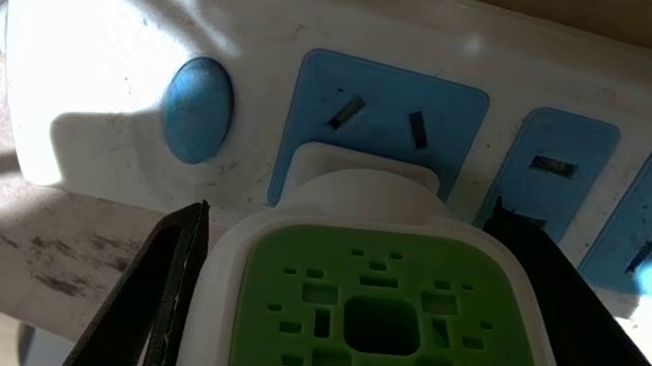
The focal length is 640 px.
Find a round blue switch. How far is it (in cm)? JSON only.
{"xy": [198, 91], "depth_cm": 11.8}
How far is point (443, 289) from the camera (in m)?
0.092
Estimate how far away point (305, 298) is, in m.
0.090
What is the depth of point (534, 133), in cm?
11.9
